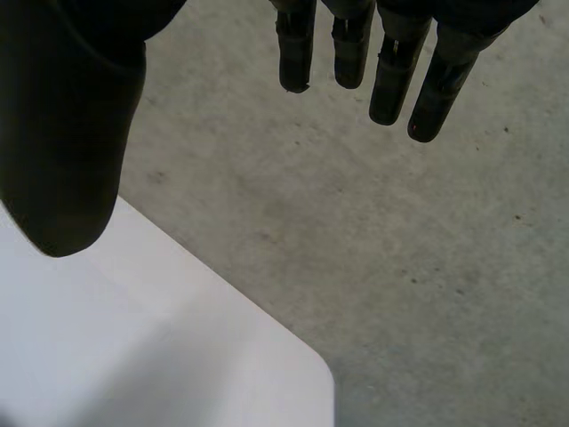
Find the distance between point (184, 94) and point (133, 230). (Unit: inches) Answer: Approx. 9.0 in.
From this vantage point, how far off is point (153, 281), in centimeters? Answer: Approx. 49.6 cm.
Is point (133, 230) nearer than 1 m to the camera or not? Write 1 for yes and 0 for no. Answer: 1
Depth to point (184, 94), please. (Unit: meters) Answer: Approx. 0.548 m.
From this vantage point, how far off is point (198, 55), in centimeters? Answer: Approx. 53.1 cm.
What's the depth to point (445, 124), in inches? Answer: Approx. 19.8 in.
